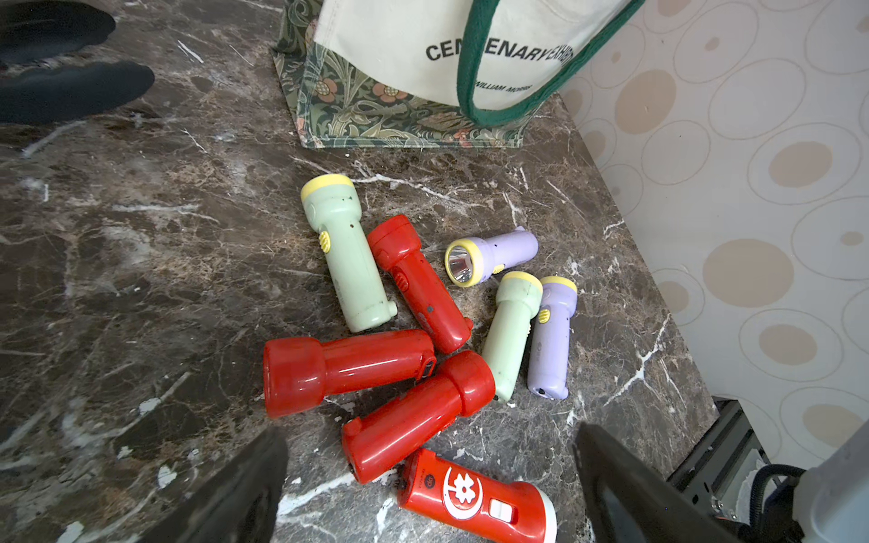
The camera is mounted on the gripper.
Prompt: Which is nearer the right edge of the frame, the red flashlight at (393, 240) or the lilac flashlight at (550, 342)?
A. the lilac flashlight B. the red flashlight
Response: A

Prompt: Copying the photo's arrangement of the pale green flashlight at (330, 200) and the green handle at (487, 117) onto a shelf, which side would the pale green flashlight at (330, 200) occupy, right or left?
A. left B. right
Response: A

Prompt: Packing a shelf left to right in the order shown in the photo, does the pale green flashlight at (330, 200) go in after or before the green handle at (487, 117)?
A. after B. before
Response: B

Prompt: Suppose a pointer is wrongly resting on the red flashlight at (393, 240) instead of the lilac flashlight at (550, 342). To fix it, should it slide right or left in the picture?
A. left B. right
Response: B

